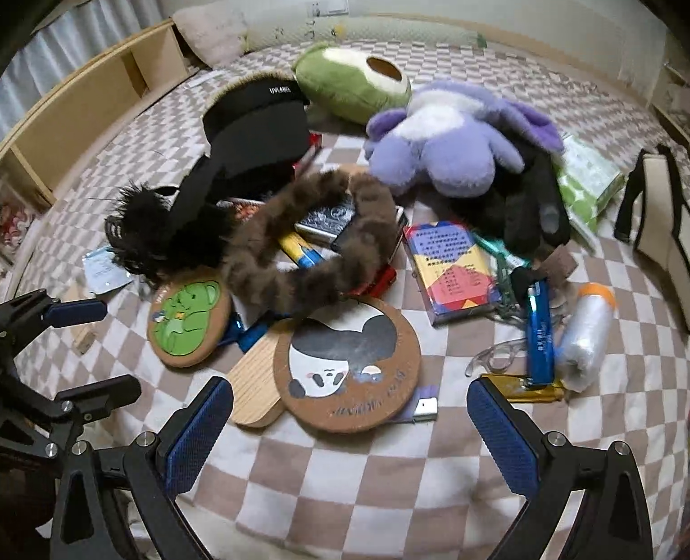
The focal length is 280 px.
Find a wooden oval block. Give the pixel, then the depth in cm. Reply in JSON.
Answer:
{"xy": [256, 387], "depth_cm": 17.6}

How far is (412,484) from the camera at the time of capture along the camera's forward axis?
0.470 ft

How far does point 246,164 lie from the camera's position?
275 mm

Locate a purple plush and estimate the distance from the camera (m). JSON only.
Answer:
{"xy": [451, 138], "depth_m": 0.220}

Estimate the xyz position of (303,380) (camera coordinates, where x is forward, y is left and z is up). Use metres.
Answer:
(0.166, 0.026, -0.063)

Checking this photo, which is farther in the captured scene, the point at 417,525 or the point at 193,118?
the point at 193,118

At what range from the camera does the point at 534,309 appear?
0.175 metres

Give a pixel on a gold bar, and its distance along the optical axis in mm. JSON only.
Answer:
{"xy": [524, 387], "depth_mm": 163}

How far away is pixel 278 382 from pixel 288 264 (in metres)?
0.119

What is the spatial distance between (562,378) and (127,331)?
0.416 m

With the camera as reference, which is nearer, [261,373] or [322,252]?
[261,373]

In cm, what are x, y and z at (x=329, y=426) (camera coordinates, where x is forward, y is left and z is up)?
(14.6, 0.9, -8.6)

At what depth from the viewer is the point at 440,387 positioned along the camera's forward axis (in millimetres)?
179

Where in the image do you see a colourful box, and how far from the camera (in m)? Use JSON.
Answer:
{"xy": [451, 269], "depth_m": 0.211}

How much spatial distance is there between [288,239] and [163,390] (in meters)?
0.185

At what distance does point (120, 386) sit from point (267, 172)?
0.256 m

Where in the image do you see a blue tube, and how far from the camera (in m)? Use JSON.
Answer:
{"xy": [539, 332], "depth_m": 0.167}

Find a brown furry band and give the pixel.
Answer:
(303,242)

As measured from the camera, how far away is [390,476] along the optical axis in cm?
14.9

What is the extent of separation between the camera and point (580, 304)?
0.536 ft

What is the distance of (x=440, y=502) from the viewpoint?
0.132 metres

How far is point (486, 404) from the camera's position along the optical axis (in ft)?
0.285

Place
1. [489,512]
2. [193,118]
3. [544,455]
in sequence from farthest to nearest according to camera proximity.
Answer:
[193,118] > [489,512] > [544,455]
